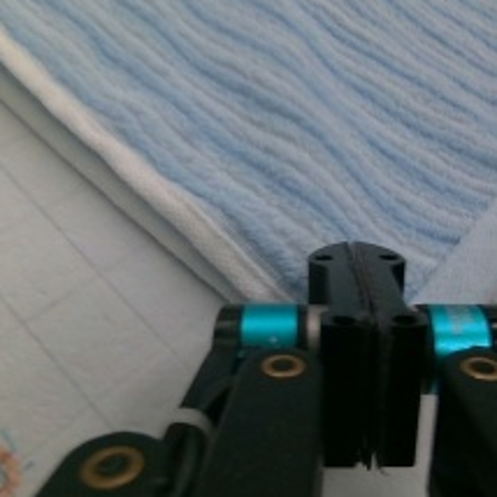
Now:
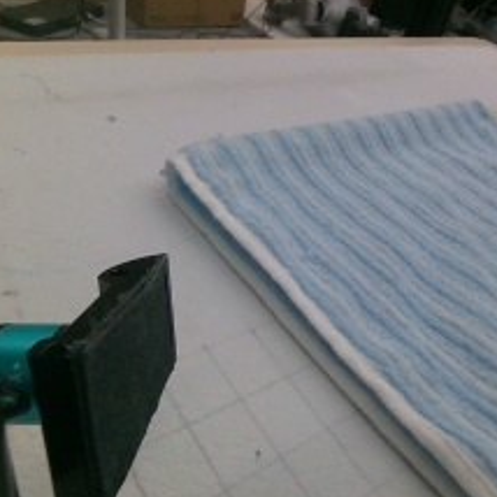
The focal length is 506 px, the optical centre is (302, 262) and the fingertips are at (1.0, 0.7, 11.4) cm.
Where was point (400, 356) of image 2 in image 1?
[146, 108]
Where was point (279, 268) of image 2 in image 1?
out of view
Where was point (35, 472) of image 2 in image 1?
out of view
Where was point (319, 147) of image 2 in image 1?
out of view
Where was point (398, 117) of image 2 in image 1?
out of view
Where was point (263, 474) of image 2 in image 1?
out of view
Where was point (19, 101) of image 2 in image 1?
out of view
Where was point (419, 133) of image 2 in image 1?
out of view
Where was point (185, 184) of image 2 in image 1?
out of view
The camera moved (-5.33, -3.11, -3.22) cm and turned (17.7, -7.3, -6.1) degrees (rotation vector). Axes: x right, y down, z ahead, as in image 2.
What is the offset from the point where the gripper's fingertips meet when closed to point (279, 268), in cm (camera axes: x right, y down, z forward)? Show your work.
Match in image 1: out of view, so can't triangulate
Depth ≈ 21.0 cm
Right of the camera = (x − centre x) × depth / focal length = (279 − 302) × 21.0 / 506 = -1.0 cm
Down from the camera = (y − centre y) × depth / focal length = (268 − 262) × 21.0 / 506 = 0.2 cm
From the fingertips = (right, down, depth) − fingertips = (-1.0, 0.2, 21.0) − (1.0, 0.7, 11.4) = (-2.0, -0.5, 9.6) cm
Would the fingertips close on that exact spot? no
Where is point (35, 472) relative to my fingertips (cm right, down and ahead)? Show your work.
Match in image 1: out of view, so can't triangulate
Depth ≈ 13.7 cm
Right of the camera = (x − centre x) × depth / focal length = (35 − 302) × 13.7 / 506 = -7.2 cm
Down from the camera = (y − centre y) × depth / focal length = (472 − 262) × 13.7 / 506 = 5.7 cm
From the fingertips = (right, down, depth) − fingertips = (-7.2, 5.7, 13.7) − (1.0, 0.7, 11.4) = (-8.2, 5.0, 2.3) cm
Would the fingertips close on that exact spot? no
